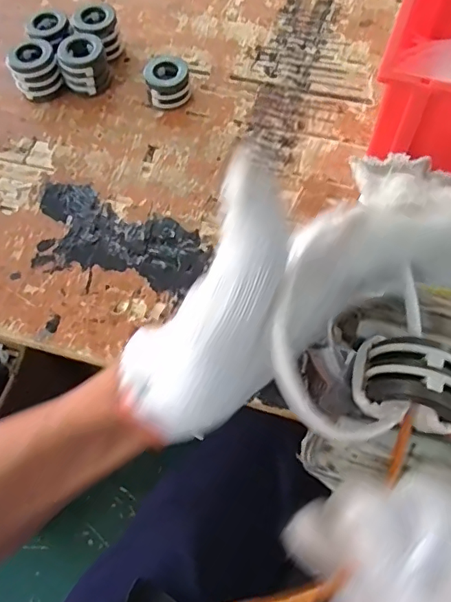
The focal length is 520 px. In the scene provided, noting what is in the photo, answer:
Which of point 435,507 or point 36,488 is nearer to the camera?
point 435,507

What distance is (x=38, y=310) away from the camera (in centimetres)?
45.0

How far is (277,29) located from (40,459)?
1.801ft

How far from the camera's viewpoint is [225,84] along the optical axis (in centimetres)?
56.8

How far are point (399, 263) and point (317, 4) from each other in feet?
1.658

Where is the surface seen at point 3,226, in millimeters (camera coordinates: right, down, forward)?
(-211, -70, 490)

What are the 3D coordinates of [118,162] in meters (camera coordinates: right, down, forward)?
(-0.107, -0.139, 0.519)

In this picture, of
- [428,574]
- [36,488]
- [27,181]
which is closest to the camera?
[428,574]

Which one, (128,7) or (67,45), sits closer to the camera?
(67,45)

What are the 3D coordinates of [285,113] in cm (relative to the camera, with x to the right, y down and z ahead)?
(6.3, -19.5, 54.5)

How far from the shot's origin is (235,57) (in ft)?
1.915

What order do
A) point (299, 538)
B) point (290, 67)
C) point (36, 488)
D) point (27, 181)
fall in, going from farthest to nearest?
point (290, 67) → point (27, 181) → point (36, 488) → point (299, 538)

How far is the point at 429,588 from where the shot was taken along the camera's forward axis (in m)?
0.185

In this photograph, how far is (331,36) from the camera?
1.972ft

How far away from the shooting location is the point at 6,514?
0.257 metres

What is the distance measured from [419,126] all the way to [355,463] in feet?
0.959

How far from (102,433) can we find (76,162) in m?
0.350

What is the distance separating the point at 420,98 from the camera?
40.8 cm

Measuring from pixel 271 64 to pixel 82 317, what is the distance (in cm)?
35.3

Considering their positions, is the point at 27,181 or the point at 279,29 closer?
the point at 27,181

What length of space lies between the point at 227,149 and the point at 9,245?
9.05 inches

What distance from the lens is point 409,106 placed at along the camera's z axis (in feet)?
1.366

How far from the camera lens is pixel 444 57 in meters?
0.486
